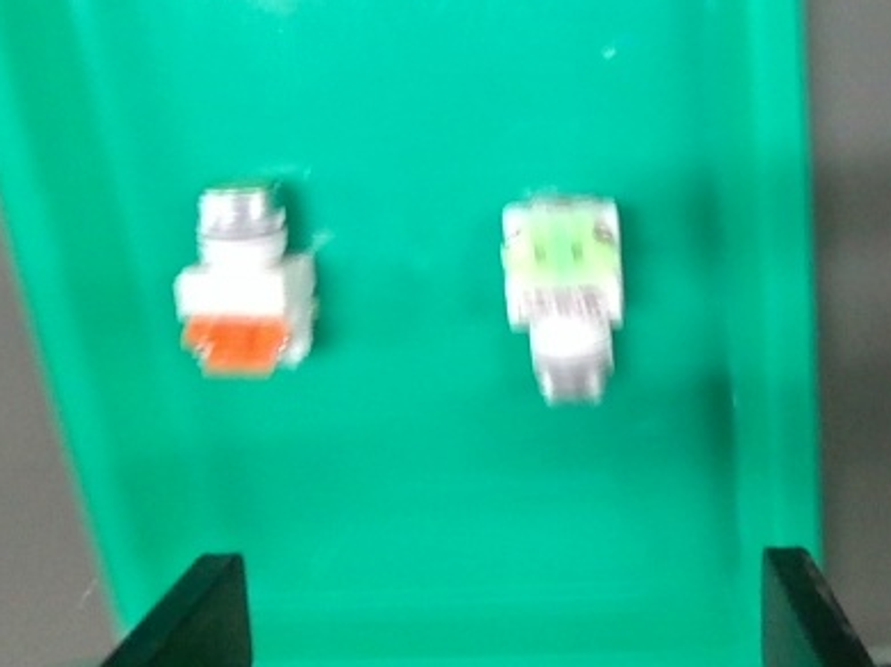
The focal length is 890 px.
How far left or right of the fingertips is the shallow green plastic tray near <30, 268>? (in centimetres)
17.0 left

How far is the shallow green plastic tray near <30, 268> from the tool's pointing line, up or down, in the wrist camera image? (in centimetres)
5.2 up

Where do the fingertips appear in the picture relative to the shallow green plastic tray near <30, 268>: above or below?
below

